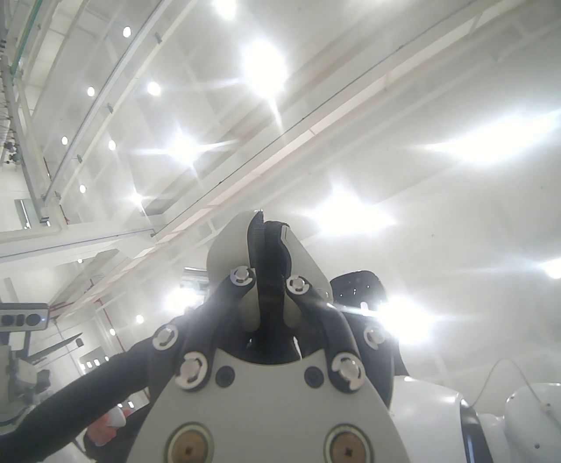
Input: Which is closest to the camera between the spot at pixel (340, 220) and the spot at pixel (140, 185)? Use a full sentence.
Output: Of the spot at pixel (340, 220) and the spot at pixel (140, 185), the camera is closer to the spot at pixel (340, 220).
Input: Tell me how far into the scene the spot at pixel (298, 48) sits, measured from the camera. Use a full sentence.
Output: The z-distance from the camera to the spot at pixel (298, 48) is 3.69 m.
Input: I'm trying to tell which is farther from the camera, the spot at pixel (165, 211) or the spot at pixel (358, 196). Use a full sentence.
Output: From the camera's viewpoint, the farther of the spot at pixel (165, 211) and the spot at pixel (358, 196) is the spot at pixel (165, 211).
Input: Can you tell how far the spot at pixel (113, 242) is from the camera? Use a full sentence.
Output: The distance between the lens and the spot at pixel (113, 242) is 6.15 m.
Input: Let me know the depth of the spot at pixel (150, 100). Use a full sentence.
Output: The camera is separated from the spot at pixel (150, 100) by 4.40 m.
Input: how far away is the spot at pixel (340, 220) from the spot at pixel (140, 185)
Use a full sentence.
Output: The spot at pixel (140, 185) and the spot at pixel (340, 220) are 5.27 m apart.
